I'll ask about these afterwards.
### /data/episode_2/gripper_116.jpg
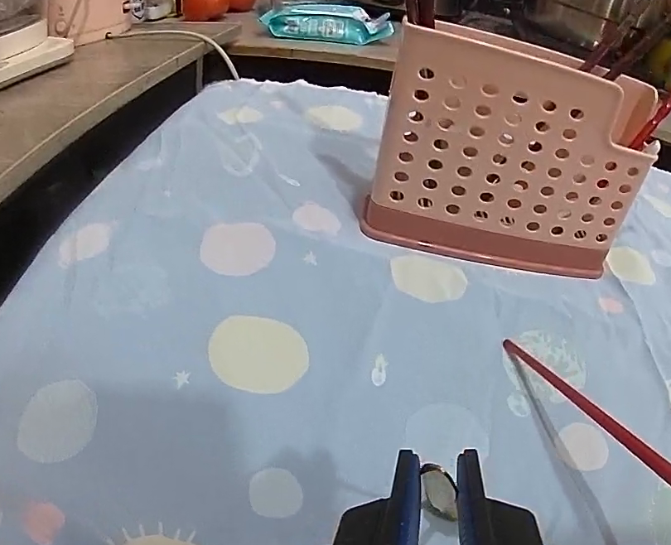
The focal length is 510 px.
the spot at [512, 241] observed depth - 33.5 cm.
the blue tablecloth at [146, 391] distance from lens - 23.7 cm.
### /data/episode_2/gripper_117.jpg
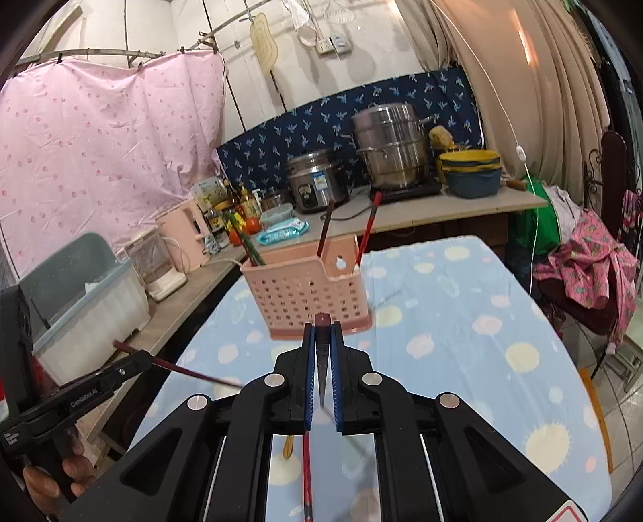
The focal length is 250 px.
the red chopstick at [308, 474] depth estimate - 20.6 cm.
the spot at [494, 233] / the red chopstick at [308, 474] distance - 90.9 cm.
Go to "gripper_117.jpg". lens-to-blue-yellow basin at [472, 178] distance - 66.4 cm.
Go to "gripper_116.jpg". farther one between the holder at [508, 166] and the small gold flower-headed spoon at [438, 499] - The holder.
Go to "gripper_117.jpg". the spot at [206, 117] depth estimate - 110.8 cm.
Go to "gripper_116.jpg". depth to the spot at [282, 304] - 29.0 cm.
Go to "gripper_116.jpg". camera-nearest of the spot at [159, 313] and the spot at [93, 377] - The spot at [93, 377].
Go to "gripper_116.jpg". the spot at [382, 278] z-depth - 31.2 cm.
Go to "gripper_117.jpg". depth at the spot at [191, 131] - 103.1 cm.
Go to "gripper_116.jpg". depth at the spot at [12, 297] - 28.5 cm.
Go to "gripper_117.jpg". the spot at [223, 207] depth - 121.7 cm.
